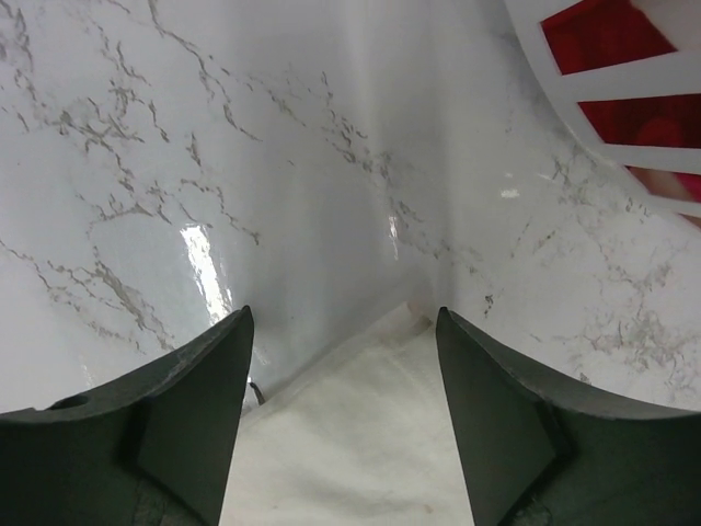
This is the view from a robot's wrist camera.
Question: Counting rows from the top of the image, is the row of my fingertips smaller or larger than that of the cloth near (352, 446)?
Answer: smaller

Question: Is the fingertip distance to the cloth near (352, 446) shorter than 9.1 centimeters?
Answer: yes

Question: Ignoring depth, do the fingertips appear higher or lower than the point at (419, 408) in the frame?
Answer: higher

